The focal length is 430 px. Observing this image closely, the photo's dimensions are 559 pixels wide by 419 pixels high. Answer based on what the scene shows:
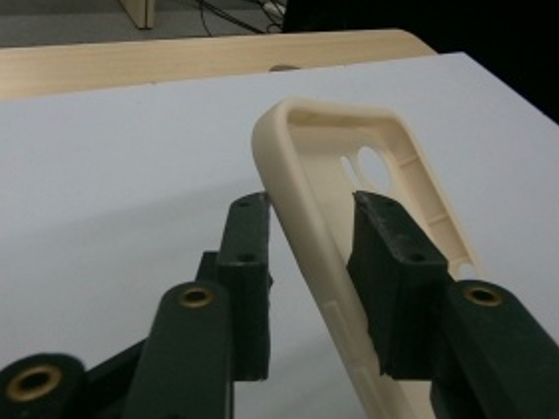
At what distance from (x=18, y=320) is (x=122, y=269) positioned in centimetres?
5.3

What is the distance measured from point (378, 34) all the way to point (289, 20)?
0.92 m

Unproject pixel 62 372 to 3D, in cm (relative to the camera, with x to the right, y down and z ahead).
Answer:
(-3.0, 2.3, 6.0)

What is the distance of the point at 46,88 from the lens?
33.8 cm

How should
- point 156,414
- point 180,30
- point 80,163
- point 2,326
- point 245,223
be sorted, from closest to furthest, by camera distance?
point 156,414
point 245,223
point 2,326
point 80,163
point 180,30

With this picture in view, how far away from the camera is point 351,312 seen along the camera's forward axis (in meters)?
0.10

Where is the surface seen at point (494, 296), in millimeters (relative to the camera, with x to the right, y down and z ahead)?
(36, 15, 72)

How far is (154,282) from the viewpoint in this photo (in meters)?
0.23

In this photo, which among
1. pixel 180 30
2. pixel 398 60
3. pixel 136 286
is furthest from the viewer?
pixel 180 30

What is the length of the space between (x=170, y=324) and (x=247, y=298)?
0.058 feet

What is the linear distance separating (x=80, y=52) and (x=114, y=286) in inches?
10.02

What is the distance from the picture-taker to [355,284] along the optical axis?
0.11m

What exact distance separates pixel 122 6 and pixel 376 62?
162.3cm

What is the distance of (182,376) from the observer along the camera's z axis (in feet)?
0.18

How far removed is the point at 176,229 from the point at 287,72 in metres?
0.21

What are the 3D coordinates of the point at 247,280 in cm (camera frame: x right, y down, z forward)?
(-0.6, 1.3, 7.9)

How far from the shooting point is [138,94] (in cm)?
33.1

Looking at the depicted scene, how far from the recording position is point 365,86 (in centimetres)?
42.3

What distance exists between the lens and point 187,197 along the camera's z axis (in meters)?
0.28

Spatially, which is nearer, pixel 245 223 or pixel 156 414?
pixel 156 414

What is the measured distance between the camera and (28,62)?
0.35m

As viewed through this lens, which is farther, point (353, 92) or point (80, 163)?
point (353, 92)
